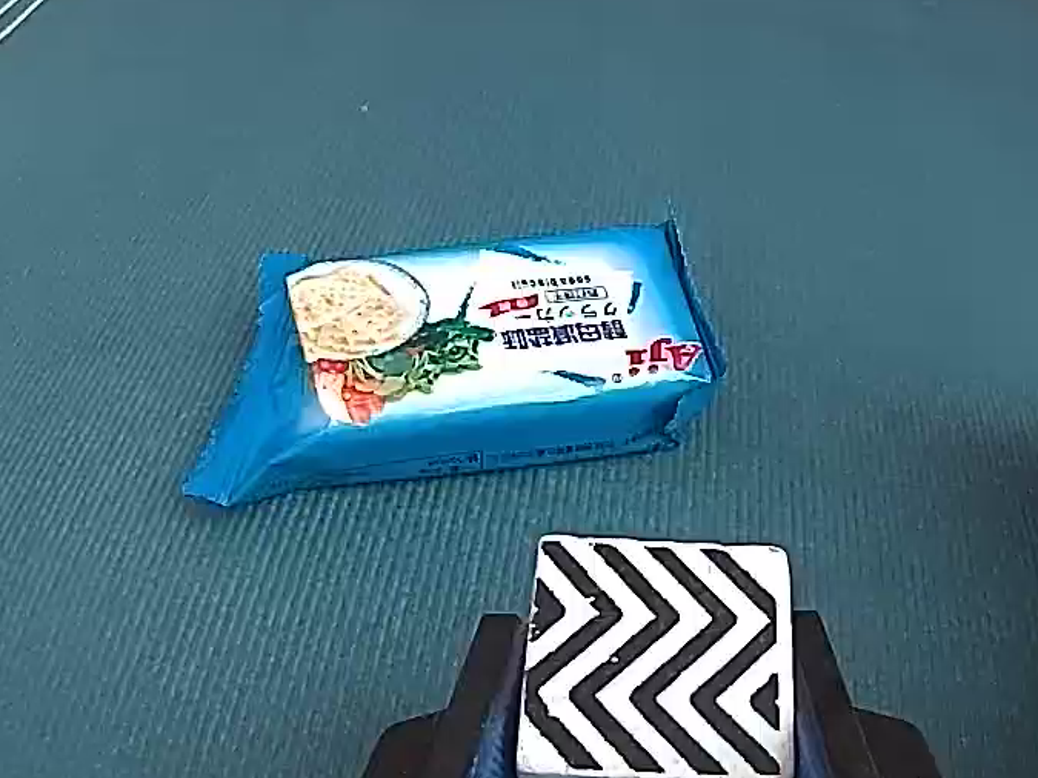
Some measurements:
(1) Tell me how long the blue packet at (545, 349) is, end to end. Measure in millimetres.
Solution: 94 millimetres
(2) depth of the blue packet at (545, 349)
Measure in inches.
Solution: 7.0 inches
